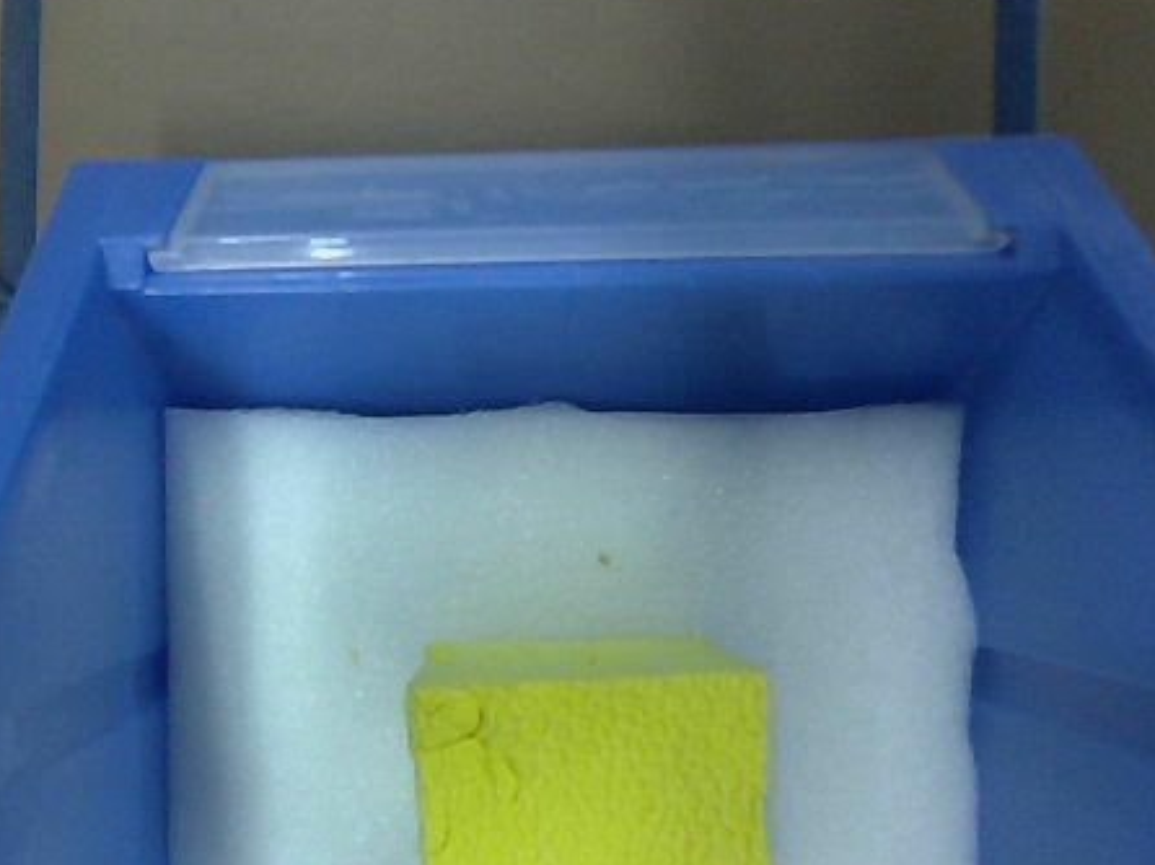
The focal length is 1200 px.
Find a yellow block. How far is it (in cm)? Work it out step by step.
Position in the image: (591, 773)
Edges: (422, 846), (764, 834)
Size in the image = √((764 − 422)² + (846 − 834)²) = 342 px
Physical size ≈ 5.5 cm
Distance from the camera = focal length × physical size ÷ size in the image = 1200 × 5.5 ÷ 342 = 19.3 cm
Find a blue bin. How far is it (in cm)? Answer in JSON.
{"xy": [765, 280], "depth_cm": 21.9}
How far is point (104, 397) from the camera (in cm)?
22.2
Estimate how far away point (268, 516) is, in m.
0.258
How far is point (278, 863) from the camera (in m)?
0.258
